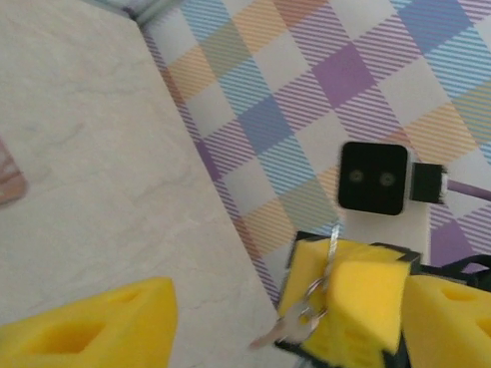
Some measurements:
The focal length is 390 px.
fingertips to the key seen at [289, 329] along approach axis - 1.7 inches
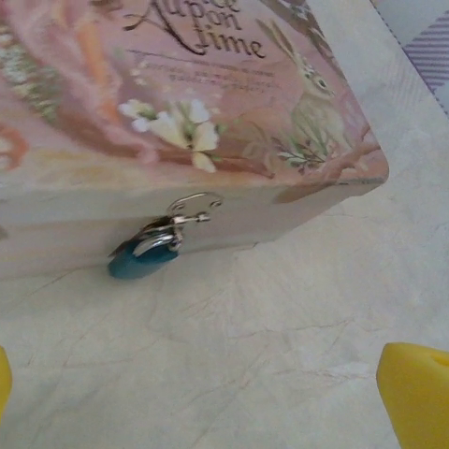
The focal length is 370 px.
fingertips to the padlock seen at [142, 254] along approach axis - 2.5 inches
